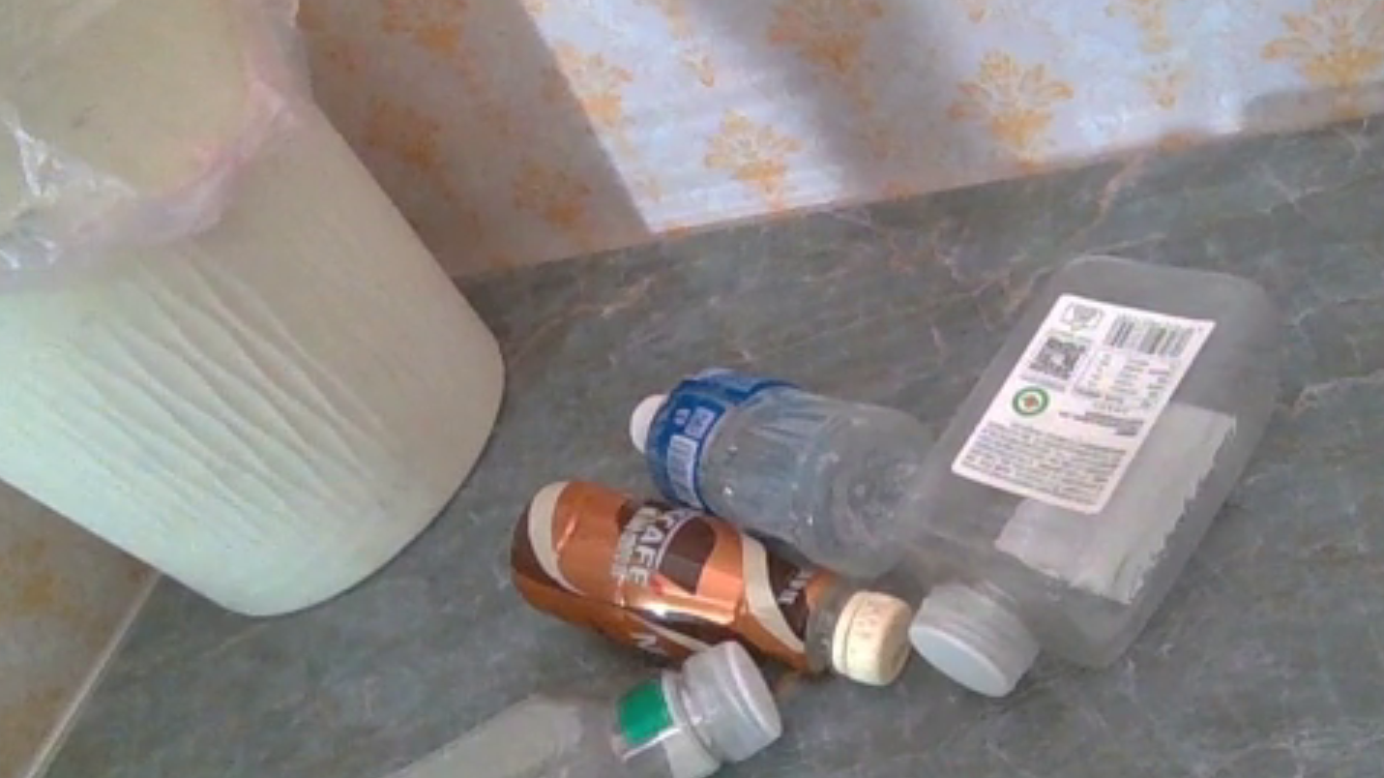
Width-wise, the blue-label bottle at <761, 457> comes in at 60mm.
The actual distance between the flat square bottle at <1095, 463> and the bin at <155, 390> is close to 382mm.
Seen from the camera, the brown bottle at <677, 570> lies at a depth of 424mm.
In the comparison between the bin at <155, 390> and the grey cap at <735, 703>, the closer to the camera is the grey cap.
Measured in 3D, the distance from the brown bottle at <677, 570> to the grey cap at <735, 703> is 60mm.
